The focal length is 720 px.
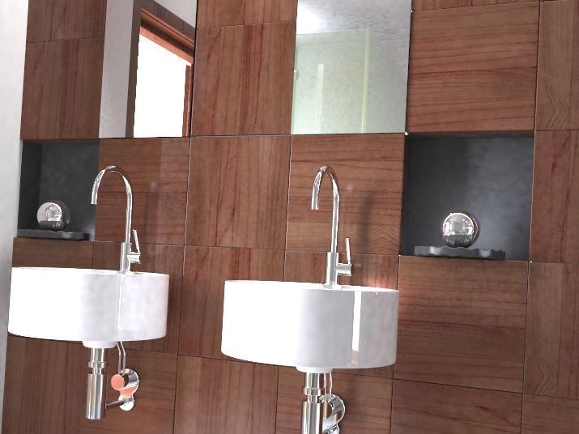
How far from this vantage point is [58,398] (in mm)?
2199

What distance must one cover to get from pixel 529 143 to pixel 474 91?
21cm

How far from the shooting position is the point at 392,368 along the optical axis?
1840 mm

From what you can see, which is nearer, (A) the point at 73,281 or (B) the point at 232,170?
(A) the point at 73,281

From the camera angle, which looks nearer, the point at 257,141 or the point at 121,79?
the point at 257,141

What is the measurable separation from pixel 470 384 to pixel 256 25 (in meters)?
1.13

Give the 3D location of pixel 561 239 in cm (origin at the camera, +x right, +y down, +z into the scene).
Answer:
(65, 5, 172)

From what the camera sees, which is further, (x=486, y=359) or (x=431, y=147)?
(x=431, y=147)

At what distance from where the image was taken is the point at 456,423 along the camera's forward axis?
177 cm

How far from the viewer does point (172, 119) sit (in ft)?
6.97

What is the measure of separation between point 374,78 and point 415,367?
76 centimetres

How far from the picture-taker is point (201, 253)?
206 cm

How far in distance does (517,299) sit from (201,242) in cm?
88

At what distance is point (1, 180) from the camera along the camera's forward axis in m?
2.26

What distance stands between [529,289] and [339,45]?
2.64 feet

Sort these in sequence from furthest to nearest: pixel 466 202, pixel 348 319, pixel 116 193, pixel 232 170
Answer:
pixel 116 193
pixel 232 170
pixel 466 202
pixel 348 319

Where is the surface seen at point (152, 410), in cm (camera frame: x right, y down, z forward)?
(-40, 57, 208)

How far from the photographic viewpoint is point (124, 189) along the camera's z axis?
7.12ft

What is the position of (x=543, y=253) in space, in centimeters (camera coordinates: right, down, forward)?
(61, 9, 174)

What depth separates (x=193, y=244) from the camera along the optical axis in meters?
2.07

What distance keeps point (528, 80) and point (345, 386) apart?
90cm

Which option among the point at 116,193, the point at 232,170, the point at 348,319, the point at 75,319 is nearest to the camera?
the point at 348,319

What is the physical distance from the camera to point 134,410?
2.10 meters
